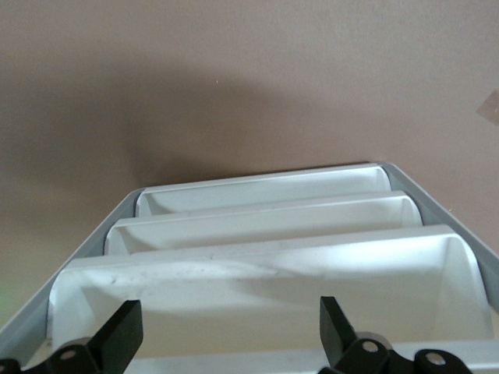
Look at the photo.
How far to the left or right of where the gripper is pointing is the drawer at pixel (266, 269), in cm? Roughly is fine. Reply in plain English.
For the fingers to line up with the drawer at pixel (266, 269), the hand should shift 2 cm right.
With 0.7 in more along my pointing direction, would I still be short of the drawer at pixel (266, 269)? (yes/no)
yes
